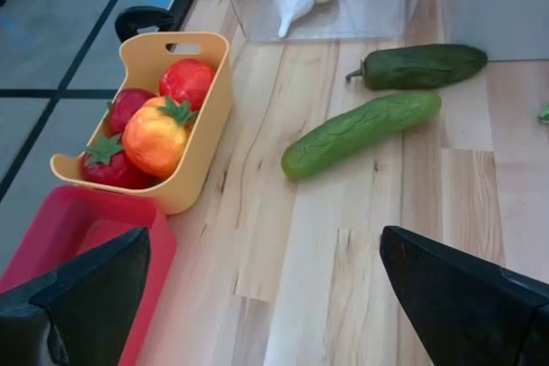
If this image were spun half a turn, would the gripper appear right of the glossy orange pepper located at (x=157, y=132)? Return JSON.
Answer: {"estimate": "no"}
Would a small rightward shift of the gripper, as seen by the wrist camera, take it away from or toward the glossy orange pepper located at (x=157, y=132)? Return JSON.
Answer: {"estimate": "away from"}
